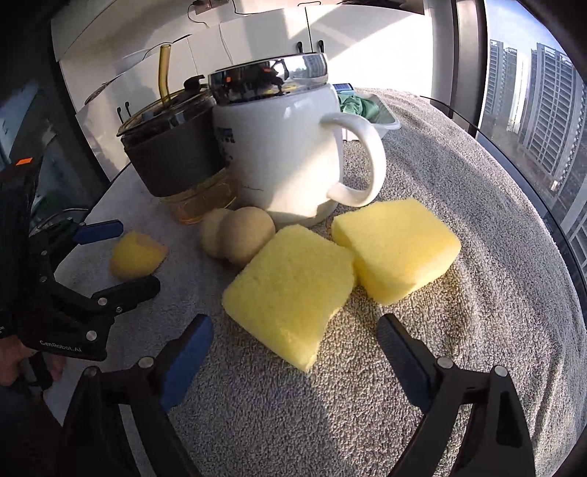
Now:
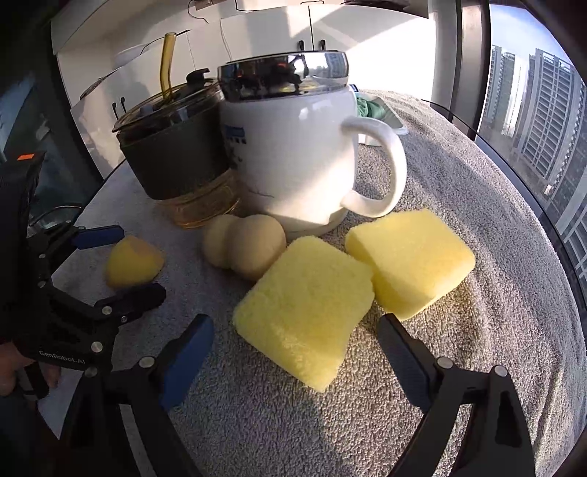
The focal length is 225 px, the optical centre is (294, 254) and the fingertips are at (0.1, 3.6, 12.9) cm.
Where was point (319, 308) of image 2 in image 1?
[302, 291]
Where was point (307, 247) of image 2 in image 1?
[292, 235]
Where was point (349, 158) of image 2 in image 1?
[331, 151]
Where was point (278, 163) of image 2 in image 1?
[265, 159]
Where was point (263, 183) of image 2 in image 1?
[253, 178]
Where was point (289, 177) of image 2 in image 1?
[276, 172]
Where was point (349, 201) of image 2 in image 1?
[335, 192]
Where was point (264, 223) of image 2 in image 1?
[253, 214]
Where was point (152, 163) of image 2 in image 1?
[153, 163]
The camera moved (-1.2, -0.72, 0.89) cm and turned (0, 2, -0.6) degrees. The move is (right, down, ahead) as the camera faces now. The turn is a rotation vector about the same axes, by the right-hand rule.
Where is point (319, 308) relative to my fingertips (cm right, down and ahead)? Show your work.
Match in image 1: (302, 291)
Lens distortion: small
Corrected for the turn = (302, 291) rotated by (0, -2, 0.6) degrees = (294, 291)
Parallax in x = 294 − 319 = -25 px
Pixels from centre = 294 − 294 = 0 px
Depth = (focal length × move right − pixels from centre × move ahead) ÷ parallax = (225 × (-1.2) − 0 × 0.89) ÷ (-25) = (-270 − 0) ÷ (-25) = -270 ÷ (-25) = 10.8 cm
Right of the camera = (x − centre x) × depth ÷ focal length = (319 − 294) × 10.8 ÷ 225 = 1.2 cm
Down from the camera = (y − centre y) × depth ÷ focal length = (308 − 254) × 10.8 ÷ 225 = 2.6 cm
Offset = (right, down, depth) − fingertips = (1.2, 2.6, 10.8) − (0.1, 3.6, 12.9) = (1.1, -1.0, -2.1) cm
If I closed now, would that point be between the fingertips? maybe
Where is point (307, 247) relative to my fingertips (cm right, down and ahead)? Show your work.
Match in image 1: (292, 235)
Lens distortion: small
Corrected for the turn = (292, 235) rotated by (0, -2, 0.6) degrees = (284, 235)
Parallax in x = 284 − 307 = -23 px
Pixels from centre = 284 − 294 = -10 px
Depth = (focal length × move right − pixels from centre × move ahead) ÷ parallax = (225 × (-1.2) − (-10) × 0.89) ÷ (-23) = (-270 − (-8.9)) ÷ (-23) = -261.1 ÷ (-23) = 11.4 cm
Right of the camera = (x − centre x) × depth ÷ focal length = (307 − 294) × 11.4 ÷ 225 = 0.7 cm
Down from the camera = (y − centre y) × depth ÷ focal length = (247 − 254) × 11.4 ÷ 225 = -0.4 cm
Offset = (right, down, depth) − fingertips = (0.7, -0.4, 11.4) − (0.1, 3.6, 12.9) = (0.6, -4.0, -1.5) cm
If I closed now, would that point be between the fingertips? no
